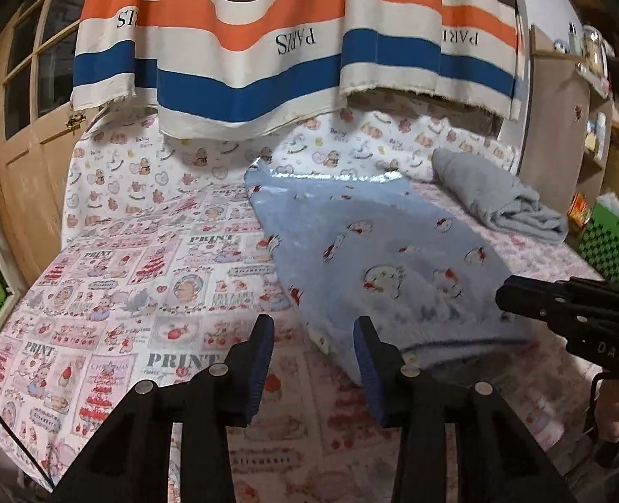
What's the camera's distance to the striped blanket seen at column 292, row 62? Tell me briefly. The striped blanket seen at column 292, row 62 sits 13.1 in from the camera.
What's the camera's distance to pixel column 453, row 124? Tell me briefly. Pixel column 453, row 124 sits 18.7 in from the camera.
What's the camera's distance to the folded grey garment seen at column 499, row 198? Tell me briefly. The folded grey garment seen at column 499, row 198 sits 12.9 in from the camera.
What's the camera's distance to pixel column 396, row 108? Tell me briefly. Pixel column 396, row 108 sits 20.7 in from the camera.
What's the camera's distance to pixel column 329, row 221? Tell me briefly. Pixel column 329, row 221 sits 11.5 in from the camera.
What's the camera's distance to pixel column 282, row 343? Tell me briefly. Pixel column 282, row 343 sits 6.5 in from the camera.
